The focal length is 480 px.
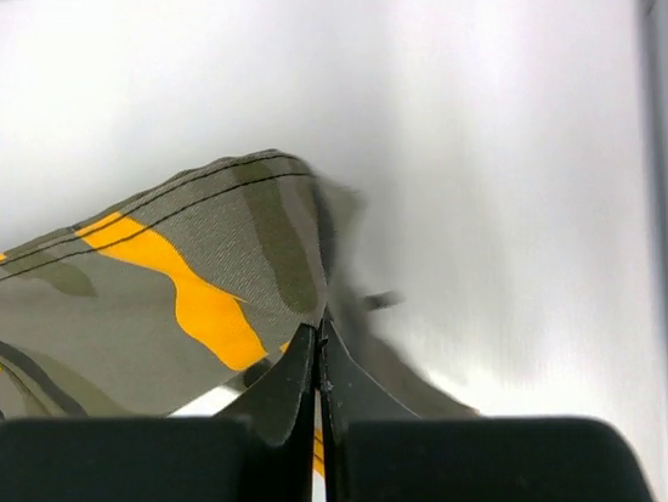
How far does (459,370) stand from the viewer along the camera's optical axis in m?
0.31

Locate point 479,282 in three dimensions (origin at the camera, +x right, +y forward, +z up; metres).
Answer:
(0.094, 0.309, -0.021)

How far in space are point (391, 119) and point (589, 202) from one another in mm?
137

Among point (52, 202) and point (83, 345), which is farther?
point (52, 202)

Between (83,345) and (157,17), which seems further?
(157,17)

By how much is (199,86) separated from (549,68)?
0.23m

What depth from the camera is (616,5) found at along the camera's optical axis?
30.8cm

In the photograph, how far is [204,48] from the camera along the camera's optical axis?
0.33m

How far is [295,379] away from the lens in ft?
0.32

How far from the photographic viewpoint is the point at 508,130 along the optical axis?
12.25 inches

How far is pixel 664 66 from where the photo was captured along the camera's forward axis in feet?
1.02

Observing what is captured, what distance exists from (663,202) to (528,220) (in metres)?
0.09

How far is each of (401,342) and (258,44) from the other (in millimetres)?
223

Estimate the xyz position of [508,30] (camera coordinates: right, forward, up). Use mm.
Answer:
(113, 314, 143)

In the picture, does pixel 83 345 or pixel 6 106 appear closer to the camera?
pixel 83 345

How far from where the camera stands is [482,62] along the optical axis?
12.37 inches

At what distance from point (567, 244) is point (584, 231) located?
1.4 cm

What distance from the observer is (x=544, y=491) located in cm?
3.0

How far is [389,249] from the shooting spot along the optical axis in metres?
0.31

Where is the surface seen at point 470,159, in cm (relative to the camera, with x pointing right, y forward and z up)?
(8.9, 31.2, 5.9)

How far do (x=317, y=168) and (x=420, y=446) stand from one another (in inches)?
11.69
